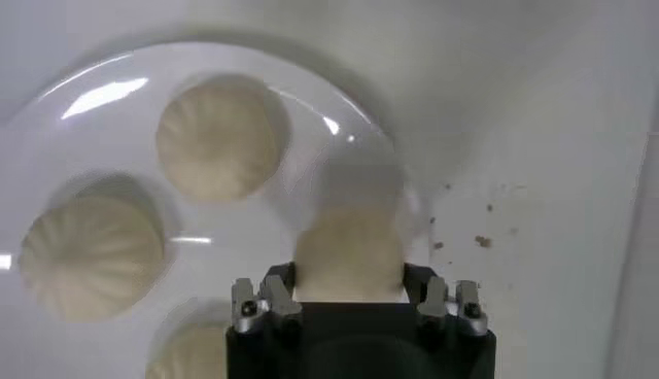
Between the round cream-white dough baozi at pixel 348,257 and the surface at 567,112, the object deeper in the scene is the surface at 567,112.
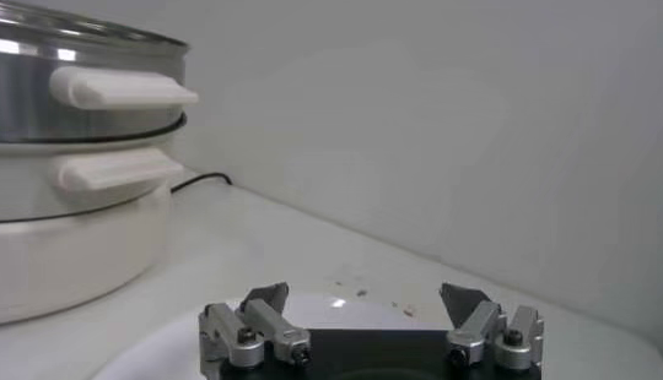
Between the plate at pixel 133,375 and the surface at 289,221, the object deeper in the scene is the surface at 289,221.
